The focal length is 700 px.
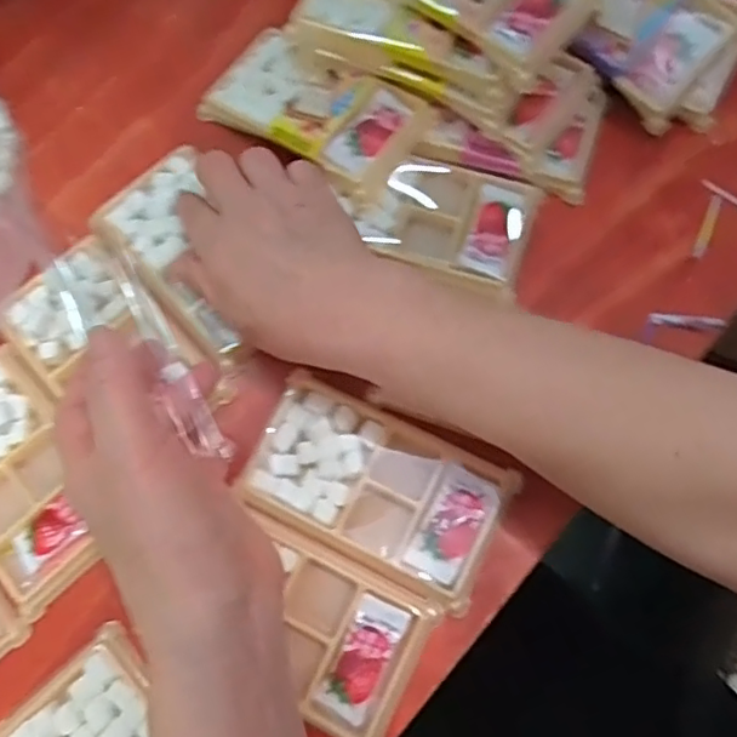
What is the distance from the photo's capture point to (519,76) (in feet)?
1.260

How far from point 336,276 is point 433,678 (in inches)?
8.06

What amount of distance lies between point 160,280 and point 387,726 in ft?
0.887

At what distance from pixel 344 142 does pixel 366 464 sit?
0.625 feet

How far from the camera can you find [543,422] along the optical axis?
286 millimetres

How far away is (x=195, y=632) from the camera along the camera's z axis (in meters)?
0.242

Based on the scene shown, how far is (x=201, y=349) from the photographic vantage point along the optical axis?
404 mm

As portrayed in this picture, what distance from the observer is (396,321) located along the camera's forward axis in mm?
310

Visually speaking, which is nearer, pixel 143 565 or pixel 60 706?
pixel 143 565

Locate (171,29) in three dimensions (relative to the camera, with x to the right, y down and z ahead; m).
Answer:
(-0.137, -0.235, 0.487)

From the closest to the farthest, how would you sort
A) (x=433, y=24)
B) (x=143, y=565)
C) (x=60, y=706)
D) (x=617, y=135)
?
(x=143, y=565) → (x=60, y=706) → (x=433, y=24) → (x=617, y=135)

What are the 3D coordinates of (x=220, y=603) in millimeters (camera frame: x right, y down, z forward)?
(-53, 83, 249)

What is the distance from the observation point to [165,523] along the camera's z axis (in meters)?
0.248

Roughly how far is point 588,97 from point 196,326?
27.6 cm

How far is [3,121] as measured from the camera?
1.458ft

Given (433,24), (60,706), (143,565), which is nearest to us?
(143,565)

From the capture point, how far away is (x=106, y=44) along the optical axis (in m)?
0.487

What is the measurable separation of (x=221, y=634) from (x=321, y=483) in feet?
0.444

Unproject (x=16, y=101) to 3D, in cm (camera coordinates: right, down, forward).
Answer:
(-23.6, -17.9, 47.0)

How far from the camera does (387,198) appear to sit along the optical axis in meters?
0.421

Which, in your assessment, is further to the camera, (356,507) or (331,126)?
(331,126)

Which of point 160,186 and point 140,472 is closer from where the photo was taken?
point 140,472

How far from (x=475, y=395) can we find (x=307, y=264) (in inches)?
4.00
